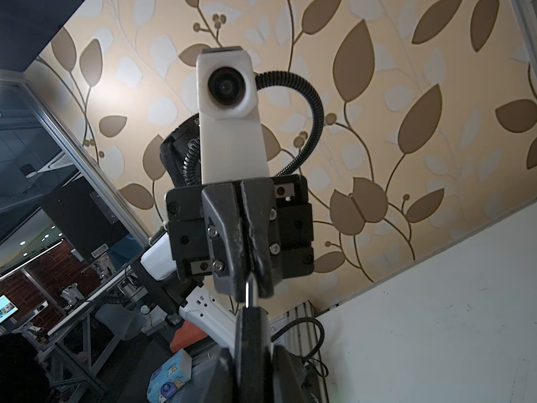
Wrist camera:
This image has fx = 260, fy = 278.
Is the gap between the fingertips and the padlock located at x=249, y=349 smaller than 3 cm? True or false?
true
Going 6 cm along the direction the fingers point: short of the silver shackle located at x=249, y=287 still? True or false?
false
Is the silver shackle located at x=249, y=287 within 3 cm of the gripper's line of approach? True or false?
true
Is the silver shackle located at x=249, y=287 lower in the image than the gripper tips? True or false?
false
